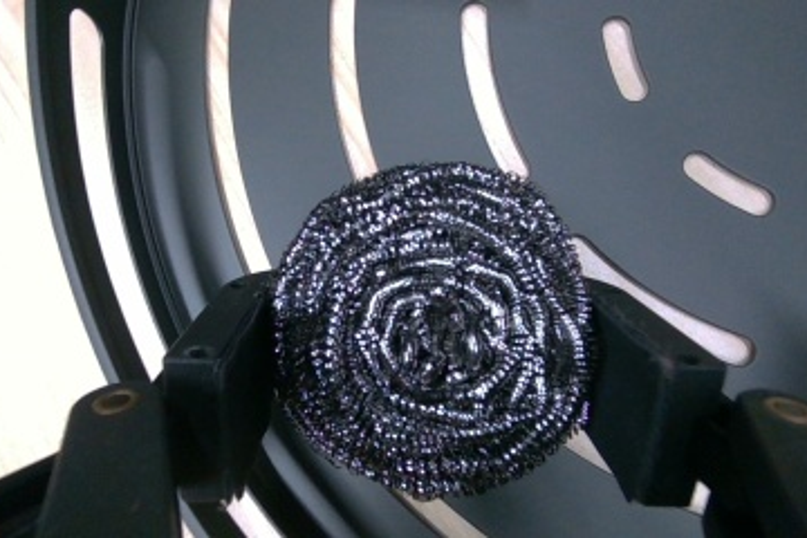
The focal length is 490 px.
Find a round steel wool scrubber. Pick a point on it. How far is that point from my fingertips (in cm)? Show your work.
Where the fingertips would meet: at (407, 297), depth ≈ 11.2 cm
Round steel wool scrubber: at (433, 305), depth ≈ 6.6 cm
Ahead = object depth - fingertip depth = 6.6 - 11.2 = -4.6 cm
Right of the fingertips ≈ 0.0 cm
Down from the fingertips ≈ -0.1 cm
Distance = √(ahead² + right² + down²) = √((-4.6)² + 0.0² + (-0.1)²) = 4.6 cm
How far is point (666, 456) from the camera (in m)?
0.07
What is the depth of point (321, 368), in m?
0.07
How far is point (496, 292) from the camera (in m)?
0.07
